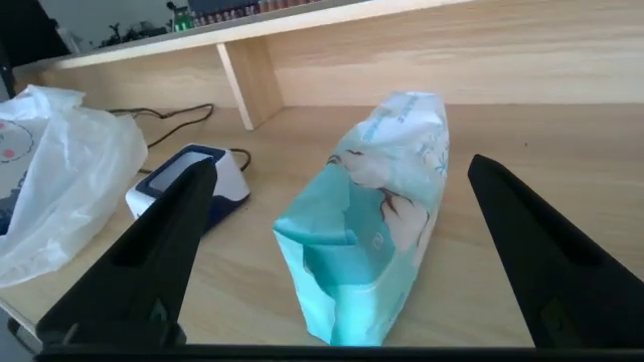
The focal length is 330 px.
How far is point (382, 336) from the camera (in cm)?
21.7
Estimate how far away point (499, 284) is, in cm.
25.0
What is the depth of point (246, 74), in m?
0.570
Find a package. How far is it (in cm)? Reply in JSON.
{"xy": [354, 226], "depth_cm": 17.8}
